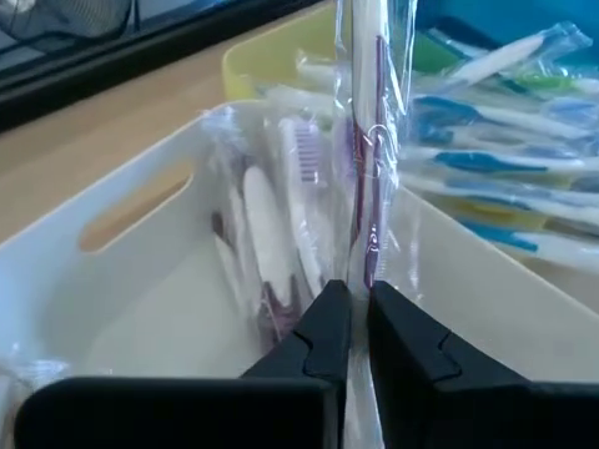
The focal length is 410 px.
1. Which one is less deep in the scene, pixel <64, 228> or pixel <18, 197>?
Pixel <64, 228>.
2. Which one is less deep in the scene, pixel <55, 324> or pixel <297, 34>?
Pixel <55, 324>.
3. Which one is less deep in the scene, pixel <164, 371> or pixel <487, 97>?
Pixel <164, 371>.
